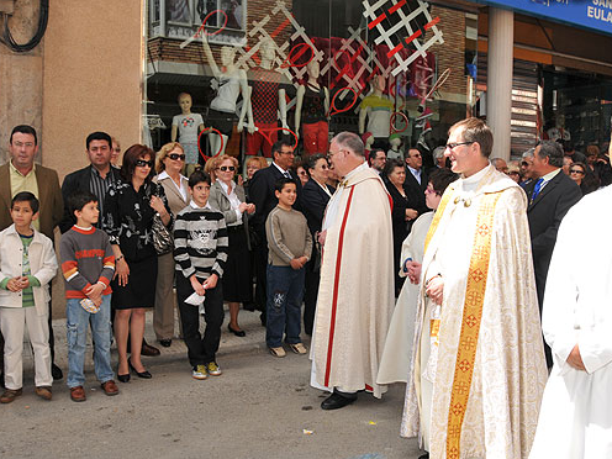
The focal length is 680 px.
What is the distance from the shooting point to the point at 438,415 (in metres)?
3.89

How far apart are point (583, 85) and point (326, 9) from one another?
9144 millimetres

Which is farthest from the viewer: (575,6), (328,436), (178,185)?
(575,6)

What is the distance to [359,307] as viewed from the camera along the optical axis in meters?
5.31

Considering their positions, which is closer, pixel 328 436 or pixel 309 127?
pixel 328 436

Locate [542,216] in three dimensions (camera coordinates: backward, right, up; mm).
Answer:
(-6207, 2163, 119)

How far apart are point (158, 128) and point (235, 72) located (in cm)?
156

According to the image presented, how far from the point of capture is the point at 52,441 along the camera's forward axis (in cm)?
458

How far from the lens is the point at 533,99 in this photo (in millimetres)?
14781

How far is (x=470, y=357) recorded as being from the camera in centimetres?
391

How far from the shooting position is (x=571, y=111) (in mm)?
16713

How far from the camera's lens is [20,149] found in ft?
19.1

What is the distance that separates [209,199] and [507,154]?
7190 millimetres

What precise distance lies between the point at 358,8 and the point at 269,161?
3094mm

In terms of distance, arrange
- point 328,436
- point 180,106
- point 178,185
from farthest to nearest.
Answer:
1. point 180,106
2. point 178,185
3. point 328,436

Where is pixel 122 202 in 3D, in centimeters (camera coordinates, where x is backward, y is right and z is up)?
(-599, -162, 23)

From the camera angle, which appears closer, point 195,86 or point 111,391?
point 111,391

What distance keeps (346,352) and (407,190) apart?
370 centimetres

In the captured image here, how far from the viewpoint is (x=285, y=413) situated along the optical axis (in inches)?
203

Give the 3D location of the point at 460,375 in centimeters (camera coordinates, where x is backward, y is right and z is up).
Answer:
(-392, 89, -84)

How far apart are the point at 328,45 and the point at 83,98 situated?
4.25 meters

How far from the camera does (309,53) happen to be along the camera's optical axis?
10.6 m

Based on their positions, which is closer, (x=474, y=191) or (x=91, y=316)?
(x=474, y=191)
